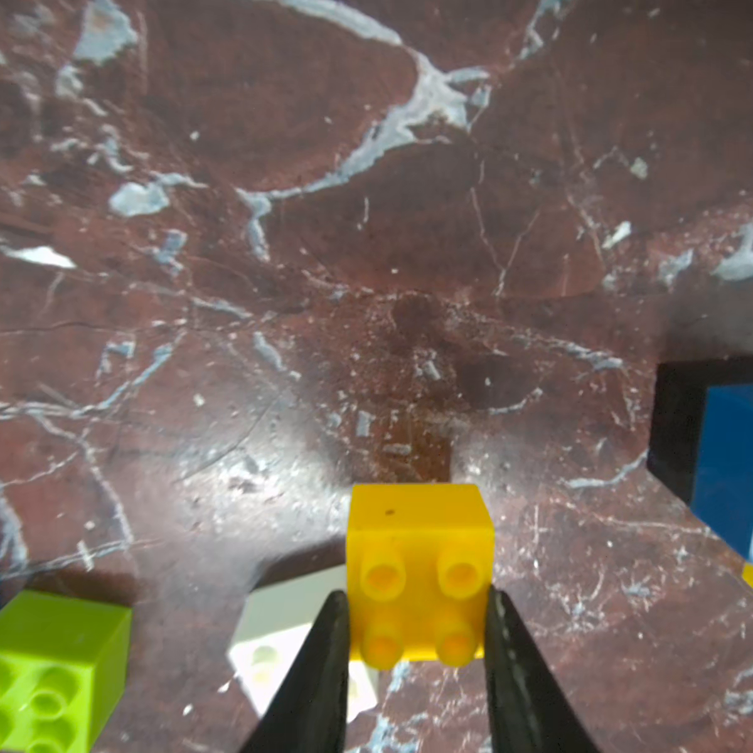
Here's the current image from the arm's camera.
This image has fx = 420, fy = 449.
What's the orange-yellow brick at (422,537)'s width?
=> About 30 millimetres across.
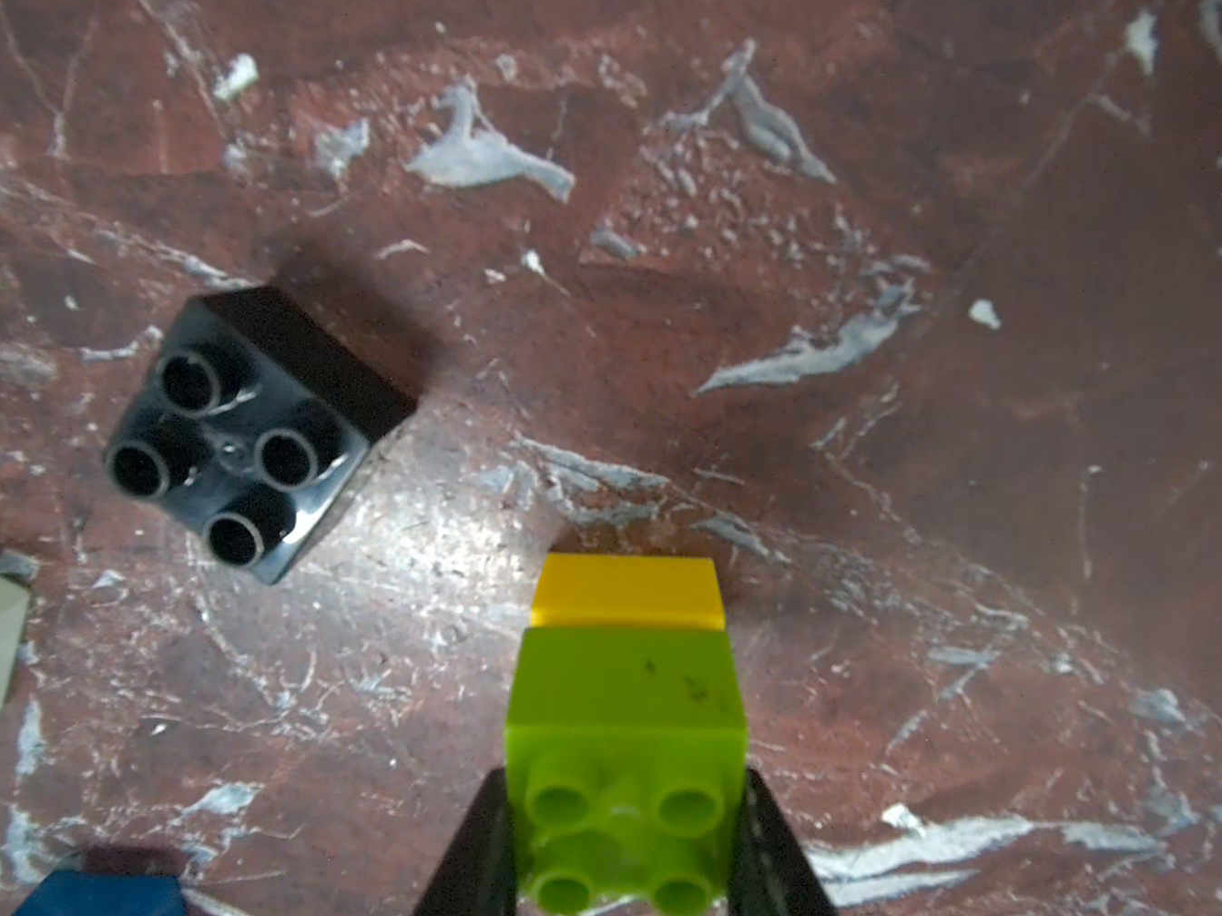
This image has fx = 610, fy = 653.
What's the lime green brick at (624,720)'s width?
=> About 31 millimetres across.
